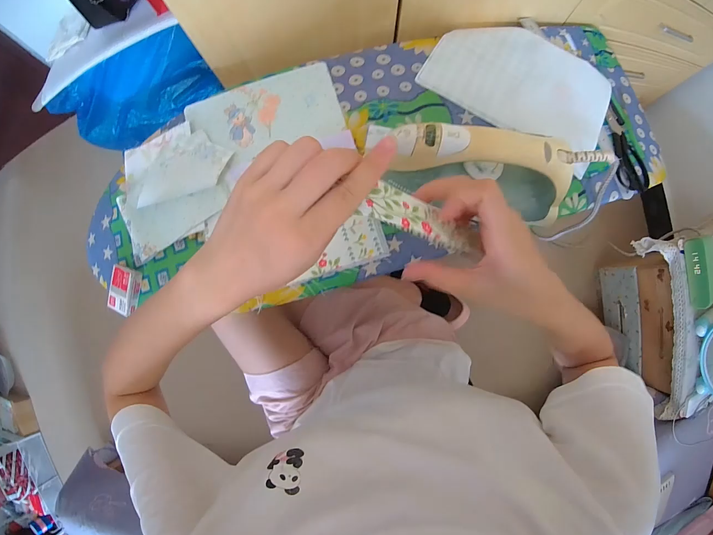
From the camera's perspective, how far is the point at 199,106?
0.383 metres

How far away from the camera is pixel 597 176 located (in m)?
0.377

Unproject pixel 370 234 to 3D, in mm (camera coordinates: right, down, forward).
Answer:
(16, -38, 389)

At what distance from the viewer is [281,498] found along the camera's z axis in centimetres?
21.7

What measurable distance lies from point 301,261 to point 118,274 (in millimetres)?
316

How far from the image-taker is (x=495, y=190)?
0.644ft

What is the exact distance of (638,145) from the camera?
36.3 cm

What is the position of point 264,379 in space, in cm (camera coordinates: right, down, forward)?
(-14.7, 17.9, 50.5)

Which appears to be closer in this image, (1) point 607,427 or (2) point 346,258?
(1) point 607,427

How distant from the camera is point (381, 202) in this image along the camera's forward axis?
0.673ft

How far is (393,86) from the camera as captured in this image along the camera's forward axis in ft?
1.273

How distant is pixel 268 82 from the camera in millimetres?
392

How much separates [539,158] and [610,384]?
22.3 centimetres

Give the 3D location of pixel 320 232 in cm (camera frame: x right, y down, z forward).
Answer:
(-2.0, -2.0, 18.9)

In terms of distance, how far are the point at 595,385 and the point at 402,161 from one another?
286mm

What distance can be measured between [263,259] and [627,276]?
930 millimetres

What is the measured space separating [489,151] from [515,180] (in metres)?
0.070

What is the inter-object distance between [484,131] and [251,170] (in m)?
0.209

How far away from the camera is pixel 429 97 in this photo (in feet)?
1.275

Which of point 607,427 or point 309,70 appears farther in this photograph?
point 309,70
